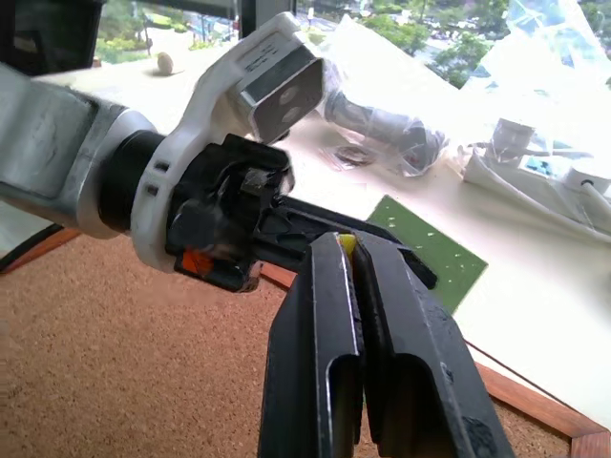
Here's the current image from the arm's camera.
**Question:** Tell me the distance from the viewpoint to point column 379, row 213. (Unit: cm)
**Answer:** 17.1

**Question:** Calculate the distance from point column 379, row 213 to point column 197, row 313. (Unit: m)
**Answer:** 0.150

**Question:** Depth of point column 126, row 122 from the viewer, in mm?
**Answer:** 148

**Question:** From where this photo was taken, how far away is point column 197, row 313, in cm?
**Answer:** 25.5

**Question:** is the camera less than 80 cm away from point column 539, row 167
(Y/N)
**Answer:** Y

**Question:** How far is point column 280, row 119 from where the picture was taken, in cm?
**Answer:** 16.0

